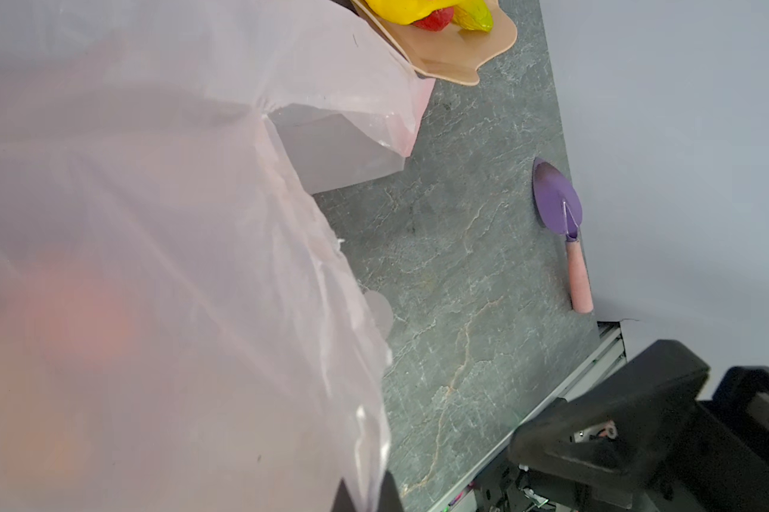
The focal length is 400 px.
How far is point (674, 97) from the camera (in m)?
0.53
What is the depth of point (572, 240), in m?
0.57
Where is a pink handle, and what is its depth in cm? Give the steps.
Pixel: (579, 275)
Edges: (572, 241), (584, 313)
Apparent size = √((584 - 572)² + (313 - 241)²) = 73 px
Physical size ≈ 9.8 cm
Depth = focal length · physical size / apparent size = 400 · 9.8 / 73 = 53.7 cm
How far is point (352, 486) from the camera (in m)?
0.08
